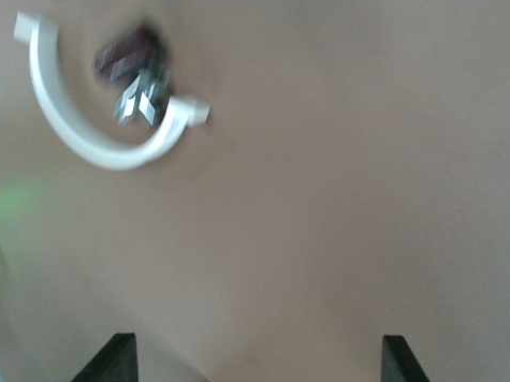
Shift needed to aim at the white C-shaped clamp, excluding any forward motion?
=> 21.0cm to the left / 19.4cm up.
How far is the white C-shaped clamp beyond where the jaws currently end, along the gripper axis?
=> 22.0cm.
